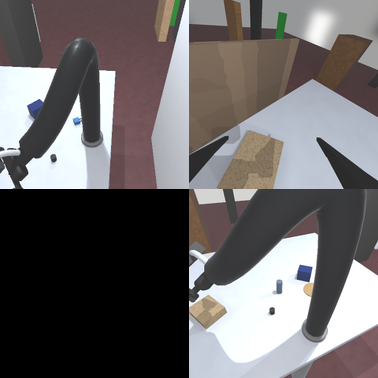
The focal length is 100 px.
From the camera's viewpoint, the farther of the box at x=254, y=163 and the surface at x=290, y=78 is the surface at x=290, y=78.
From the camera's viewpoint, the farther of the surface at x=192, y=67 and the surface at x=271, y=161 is the surface at x=192, y=67.
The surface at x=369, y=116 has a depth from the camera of 41.7 cm.
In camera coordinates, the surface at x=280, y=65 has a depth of 54.3 cm.
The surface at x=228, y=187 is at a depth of 15.8 cm.
